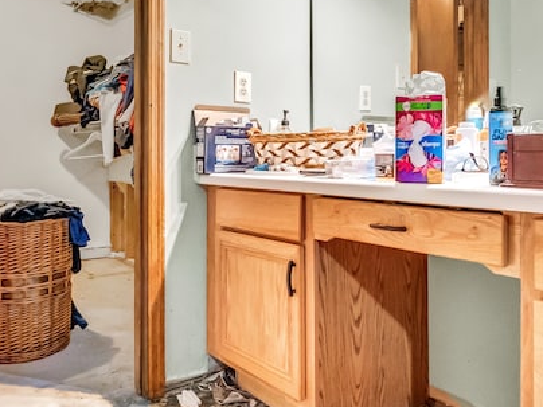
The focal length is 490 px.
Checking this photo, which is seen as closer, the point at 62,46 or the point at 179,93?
the point at 179,93

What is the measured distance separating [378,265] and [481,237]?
1.89ft

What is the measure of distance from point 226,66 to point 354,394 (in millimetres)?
1212

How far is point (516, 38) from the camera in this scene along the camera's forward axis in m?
1.40

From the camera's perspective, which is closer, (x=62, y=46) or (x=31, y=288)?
(x=31, y=288)

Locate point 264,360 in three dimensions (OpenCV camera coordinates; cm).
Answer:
(-2, 48, 154)

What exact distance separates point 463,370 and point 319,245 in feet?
2.20

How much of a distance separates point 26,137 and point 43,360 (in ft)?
7.12

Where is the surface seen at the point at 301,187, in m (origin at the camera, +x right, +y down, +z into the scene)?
(0.08, -0.04, 1.35)

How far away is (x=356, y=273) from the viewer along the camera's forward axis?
4.84 feet

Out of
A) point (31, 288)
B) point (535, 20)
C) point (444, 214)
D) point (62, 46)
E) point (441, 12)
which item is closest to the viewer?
point (444, 214)

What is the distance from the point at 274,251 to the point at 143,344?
2.03 feet

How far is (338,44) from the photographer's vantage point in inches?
79.1

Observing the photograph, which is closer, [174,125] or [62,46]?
[174,125]

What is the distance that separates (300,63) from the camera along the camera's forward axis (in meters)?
2.06

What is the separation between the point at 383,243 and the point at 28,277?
5.07 ft

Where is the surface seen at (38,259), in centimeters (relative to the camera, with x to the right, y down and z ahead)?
(-98, 24, 206)

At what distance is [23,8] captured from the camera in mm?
3587

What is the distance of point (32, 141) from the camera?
370 centimetres

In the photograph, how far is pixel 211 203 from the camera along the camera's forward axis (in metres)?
1.80

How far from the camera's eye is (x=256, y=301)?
1.57m

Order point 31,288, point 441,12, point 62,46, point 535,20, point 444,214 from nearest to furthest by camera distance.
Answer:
point 444,214
point 535,20
point 441,12
point 31,288
point 62,46

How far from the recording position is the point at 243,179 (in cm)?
156
